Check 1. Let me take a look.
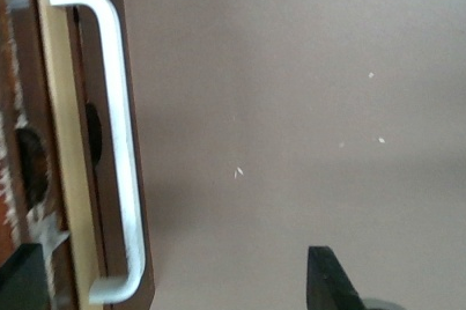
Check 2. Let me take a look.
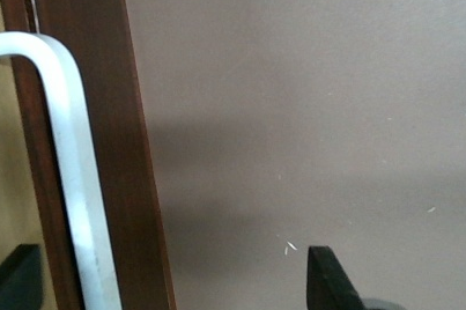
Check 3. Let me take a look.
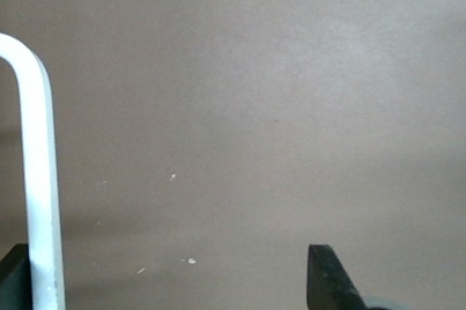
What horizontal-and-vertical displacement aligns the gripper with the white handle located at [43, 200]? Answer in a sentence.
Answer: Shift it 39 mm left and 34 mm up.
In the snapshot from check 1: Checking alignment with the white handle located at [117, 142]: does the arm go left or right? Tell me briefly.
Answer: My answer: left.
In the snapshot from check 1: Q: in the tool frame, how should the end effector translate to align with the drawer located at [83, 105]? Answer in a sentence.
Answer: Move 58 mm left and 52 mm up to align with the drawer located at [83, 105].
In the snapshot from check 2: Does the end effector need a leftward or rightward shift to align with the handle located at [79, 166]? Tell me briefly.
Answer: Going by the photo, left.
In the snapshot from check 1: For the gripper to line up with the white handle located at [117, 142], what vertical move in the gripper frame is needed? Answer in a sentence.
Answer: Moving 36 mm up aligns it.
